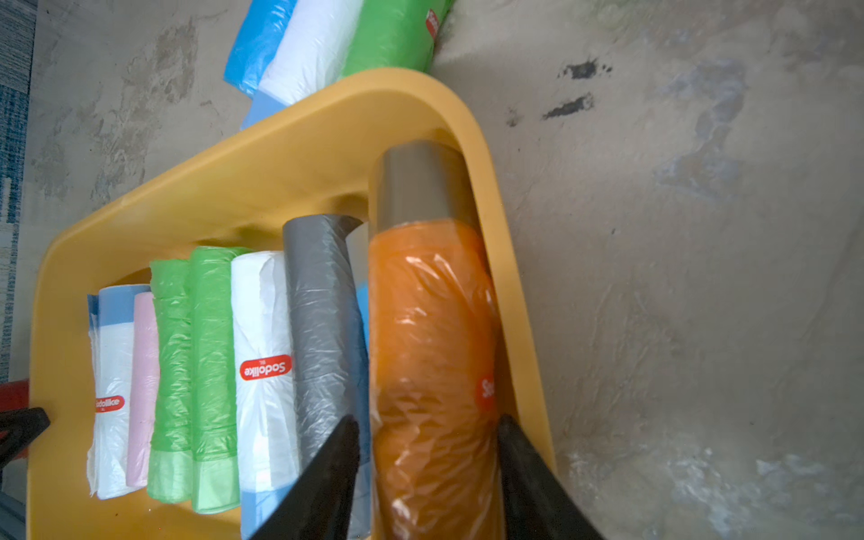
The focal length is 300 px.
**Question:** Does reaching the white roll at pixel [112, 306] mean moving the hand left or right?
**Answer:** Left for the white roll at pixel [112, 306].

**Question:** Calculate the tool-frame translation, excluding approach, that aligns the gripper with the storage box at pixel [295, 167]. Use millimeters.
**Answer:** Shift 67 mm left and 62 mm up.

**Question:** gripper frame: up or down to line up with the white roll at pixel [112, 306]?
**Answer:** It's down.

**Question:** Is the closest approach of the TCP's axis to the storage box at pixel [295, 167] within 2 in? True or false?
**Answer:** false

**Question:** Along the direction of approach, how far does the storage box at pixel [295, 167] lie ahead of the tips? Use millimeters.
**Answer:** It's 94 mm.

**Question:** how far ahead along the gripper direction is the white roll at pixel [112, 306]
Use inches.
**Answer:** 5.3 in forward.

